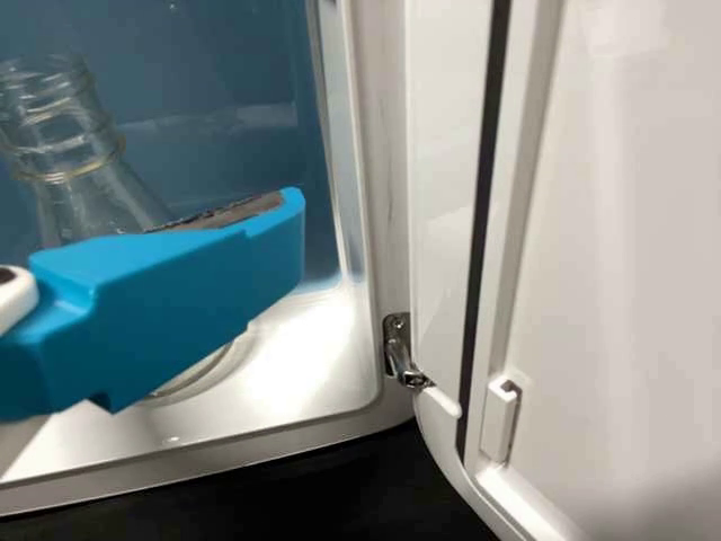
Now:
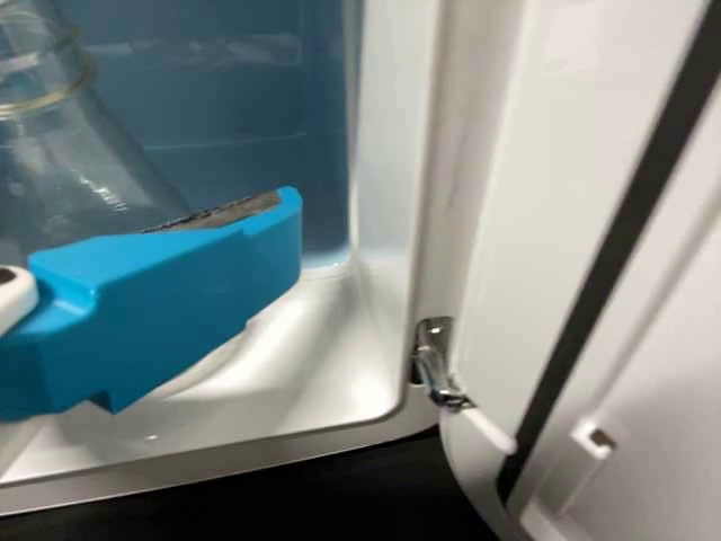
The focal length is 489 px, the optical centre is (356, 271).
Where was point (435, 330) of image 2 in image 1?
[399, 326]
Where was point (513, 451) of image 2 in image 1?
[460, 414]
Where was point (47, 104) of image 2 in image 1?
[89, 170]
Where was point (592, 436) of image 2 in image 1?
[503, 386]
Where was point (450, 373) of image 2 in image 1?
[412, 360]
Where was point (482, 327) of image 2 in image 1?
[423, 312]
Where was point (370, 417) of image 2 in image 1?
[355, 408]
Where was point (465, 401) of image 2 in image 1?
[424, 380]
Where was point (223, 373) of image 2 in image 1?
[234, 379]
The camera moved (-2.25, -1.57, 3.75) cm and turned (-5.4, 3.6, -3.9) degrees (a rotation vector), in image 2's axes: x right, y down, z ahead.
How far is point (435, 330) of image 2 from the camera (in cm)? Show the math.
Same point in image 1: (399, 326)
Lens distortion: small
Without the rotation = (399, 326) rotated by (5.4, -3.6, 3.9) degrees = (366, 281)
Shift in x = 366 − 435 = -69 px
Pixels from centre = 366 − 356 = 10 px
Depth = (focal length × move right − pixels from centre × move ahead) / shift = (489 × (-2.25) − 10 × 3.75) / (-69) = (-1100.25 − 37.5) / (-69) = -1137.75 / (-69) = 16.5 cm
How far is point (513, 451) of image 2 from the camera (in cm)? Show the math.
Same point in image 1: (460, 414)
Lens distortion: small
Without the rotation = (460, 414) rotated by (5.4, -3.6, 3.9) degrees = (418, 369)
Shift in x = 418 − 513 = -95 px
Pixels from centre = 418 − 356 = 62 px
Depth = (focal length × move right − pixels from centre × move ahead) / shift = (489 × (-2.25) − 62 × 3.75) / (-95) = (-1100.25 − 232.5) / (-95) = -1332.75 / (-95) = 14.0 cm
